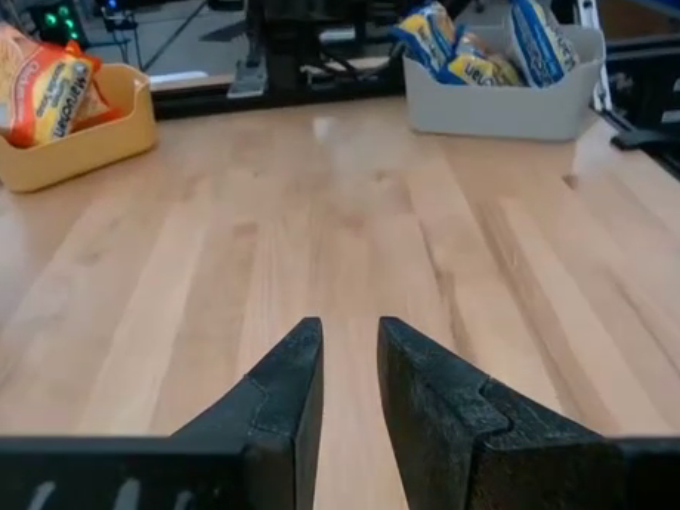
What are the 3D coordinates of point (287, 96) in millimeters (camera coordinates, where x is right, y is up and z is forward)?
(-72, 215, 650)

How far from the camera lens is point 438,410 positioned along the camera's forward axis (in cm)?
7.0

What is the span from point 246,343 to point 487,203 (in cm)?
24.7

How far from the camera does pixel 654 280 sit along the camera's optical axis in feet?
1.115

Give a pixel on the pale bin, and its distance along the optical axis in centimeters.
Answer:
(497,114), 50.9 centimeters

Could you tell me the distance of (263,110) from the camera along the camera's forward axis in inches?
25.74

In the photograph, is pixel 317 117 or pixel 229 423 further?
pixel 317 117

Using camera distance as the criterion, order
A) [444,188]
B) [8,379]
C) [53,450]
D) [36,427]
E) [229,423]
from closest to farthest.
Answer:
[53,450] < [229,423] < [36,427] < [8,379] < [444,188]

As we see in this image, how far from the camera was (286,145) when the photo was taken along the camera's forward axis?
0.559 metres

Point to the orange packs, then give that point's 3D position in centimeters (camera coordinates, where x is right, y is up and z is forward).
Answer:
[25, 85], at (-33.9, 18.4, 49.3)

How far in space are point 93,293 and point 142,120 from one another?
265mm

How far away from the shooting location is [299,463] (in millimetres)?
65

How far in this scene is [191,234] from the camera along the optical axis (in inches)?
16.77

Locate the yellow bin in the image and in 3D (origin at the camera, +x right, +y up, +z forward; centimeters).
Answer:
(85, 147), at (-28.8, 12.2, 52.2)

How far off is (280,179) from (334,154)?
0.074 m

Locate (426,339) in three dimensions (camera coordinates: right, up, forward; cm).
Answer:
(1.7, -1.6, 9.4)

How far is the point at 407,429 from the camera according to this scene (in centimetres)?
8.4

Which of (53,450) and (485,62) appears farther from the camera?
(485,62)

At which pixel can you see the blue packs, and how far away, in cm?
(482, 45), 55.4 cm

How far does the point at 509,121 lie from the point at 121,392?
1.451 feet

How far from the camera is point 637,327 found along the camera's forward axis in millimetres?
307
